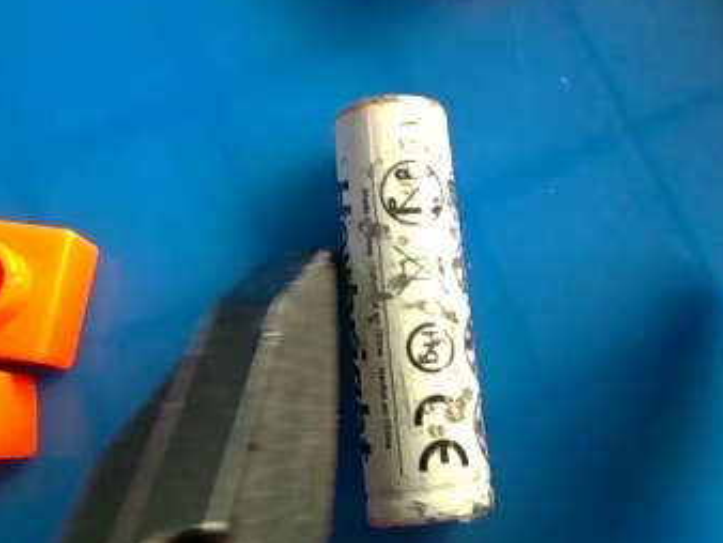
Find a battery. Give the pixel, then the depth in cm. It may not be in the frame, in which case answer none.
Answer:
[411, 308], 9.6 cm
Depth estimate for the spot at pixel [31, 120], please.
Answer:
11.9 cm.
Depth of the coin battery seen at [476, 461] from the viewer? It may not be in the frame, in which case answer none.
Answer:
none
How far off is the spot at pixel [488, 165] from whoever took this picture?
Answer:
11.4 cm.
